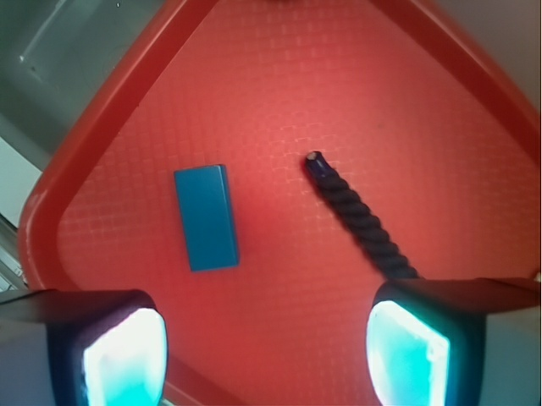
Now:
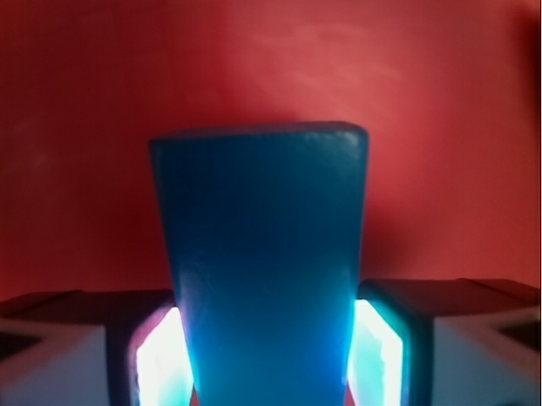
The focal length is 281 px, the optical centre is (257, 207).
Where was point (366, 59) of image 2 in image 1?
[246, 174]
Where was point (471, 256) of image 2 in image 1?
[330, 276]
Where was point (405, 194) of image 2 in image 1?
[278, 237]
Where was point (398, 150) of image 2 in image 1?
[269, 214]
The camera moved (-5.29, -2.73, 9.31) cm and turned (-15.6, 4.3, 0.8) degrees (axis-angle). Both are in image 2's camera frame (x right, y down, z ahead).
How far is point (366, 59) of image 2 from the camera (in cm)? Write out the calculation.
In image 1: (246, 174)
Lens distortion: small
Without the rotation = (246, 174) rotated by (15.6, -4.3, -0.8) degrees = (222, 92)
Parallax in x = 222 - 366 = -144 px
Pixels from centre = 222 - 257 = -35 px
Depth = (focal length * move right - pixels from centre * move ahead) / parallax = (281 * (-5.29) - (-35) * 9.31) / (-144) = (-1486.49 - (-325.85)) / (-144) = -1160.64 / (-144) = 8.1 cm
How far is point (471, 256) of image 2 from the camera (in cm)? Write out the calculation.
In image 1: (330, 276)
Lens distortion: too large to triangulate
Depth ~ 11.1 cm
